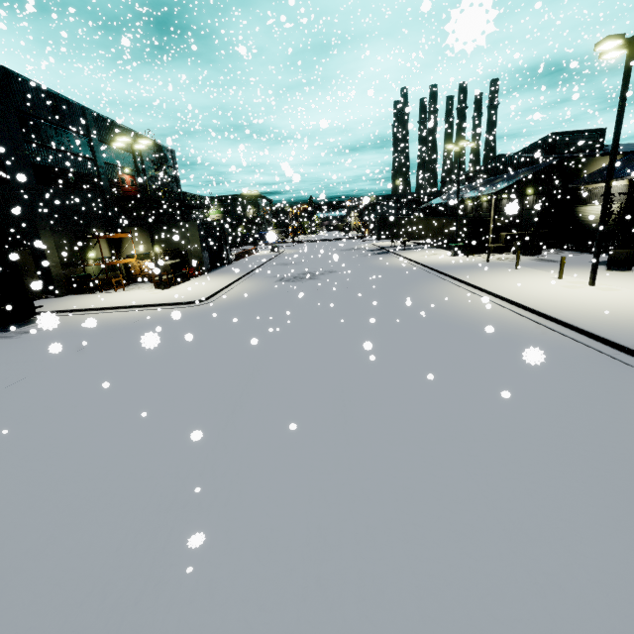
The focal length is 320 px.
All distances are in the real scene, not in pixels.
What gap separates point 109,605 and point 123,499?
1677 mm

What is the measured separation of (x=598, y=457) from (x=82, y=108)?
38.4 m

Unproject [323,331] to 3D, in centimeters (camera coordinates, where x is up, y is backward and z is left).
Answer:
(-56, -1238, -25)

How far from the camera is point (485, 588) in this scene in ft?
11.4

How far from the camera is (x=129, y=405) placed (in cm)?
794

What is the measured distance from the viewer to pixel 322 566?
12.6ft

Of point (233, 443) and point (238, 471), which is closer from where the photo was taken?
point (238, 471)

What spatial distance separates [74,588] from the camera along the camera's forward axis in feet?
12.5

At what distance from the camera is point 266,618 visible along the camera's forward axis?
11.0ft

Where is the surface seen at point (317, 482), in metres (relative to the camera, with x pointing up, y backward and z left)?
(-2.66, -5.08, -0.01)

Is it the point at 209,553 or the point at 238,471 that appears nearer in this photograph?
the point at 209,553

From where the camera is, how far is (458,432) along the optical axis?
603 cm

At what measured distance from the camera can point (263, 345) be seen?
11375mm

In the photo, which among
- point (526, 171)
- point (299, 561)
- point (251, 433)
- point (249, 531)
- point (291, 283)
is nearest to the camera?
point (299, 561)

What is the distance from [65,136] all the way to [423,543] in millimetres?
34778

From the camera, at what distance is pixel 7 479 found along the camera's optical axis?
5.68 m

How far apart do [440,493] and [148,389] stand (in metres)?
7.61

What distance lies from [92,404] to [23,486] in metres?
2.79

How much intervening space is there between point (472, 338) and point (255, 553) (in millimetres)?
9099

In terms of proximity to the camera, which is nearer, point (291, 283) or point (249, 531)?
point (249, 531)

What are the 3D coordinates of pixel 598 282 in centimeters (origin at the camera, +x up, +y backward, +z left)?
(175, -1620, -1441)

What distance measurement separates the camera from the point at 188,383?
29.1 ft

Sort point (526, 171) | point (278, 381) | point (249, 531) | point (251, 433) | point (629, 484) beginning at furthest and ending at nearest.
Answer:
point (526, 171)
point (278, 381)
point (251, 433)
point (629, 484)
point (249, 531)
